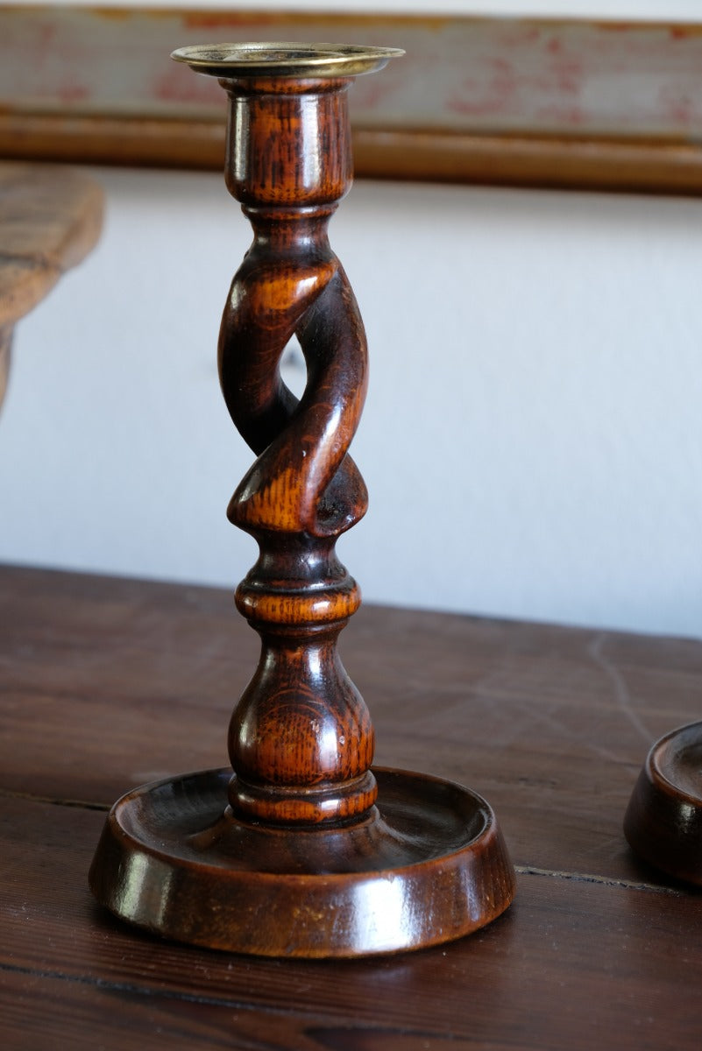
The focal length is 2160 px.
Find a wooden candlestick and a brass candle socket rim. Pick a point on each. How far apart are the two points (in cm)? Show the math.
Wooden candlestick: at (299, 599), depth ≈ 61.9 cm
Brass candle socket rim: at (284, 59), depth ≈ 58.8 cm
Gap in the image plane ≈ 14.8 cm
Depth gap = 61.9 - 58.8 = 3.1 cm
Distance = sqrt(gap in the image plane^2 + depth gap^2) = sqrt(14.8^2 + 3.1^2) = 15.1 cm
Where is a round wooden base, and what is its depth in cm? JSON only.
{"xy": [304, 869], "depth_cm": 60.8}
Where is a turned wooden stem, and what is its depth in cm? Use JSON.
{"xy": [297, 455], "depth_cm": 61.2}
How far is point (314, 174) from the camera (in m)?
0.61
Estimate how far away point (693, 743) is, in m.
0.72
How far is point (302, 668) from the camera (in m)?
0.63
